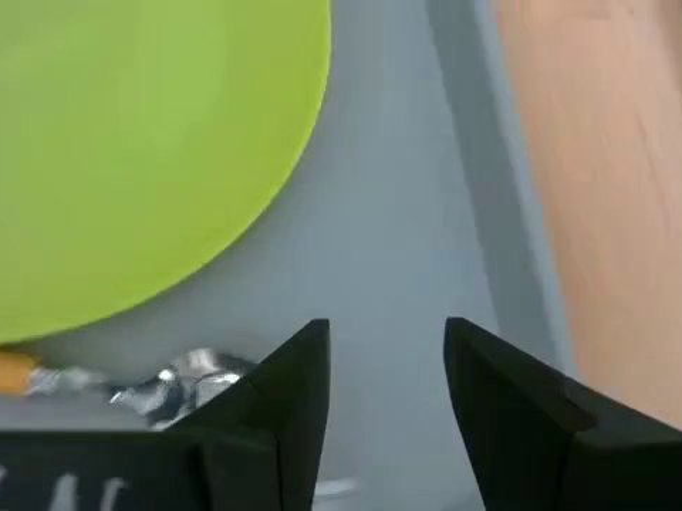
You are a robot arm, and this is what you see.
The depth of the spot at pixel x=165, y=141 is 17.2cm.
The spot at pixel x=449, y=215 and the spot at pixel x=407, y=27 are 9.3cm apart.
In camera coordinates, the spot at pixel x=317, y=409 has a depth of 8.3cm.
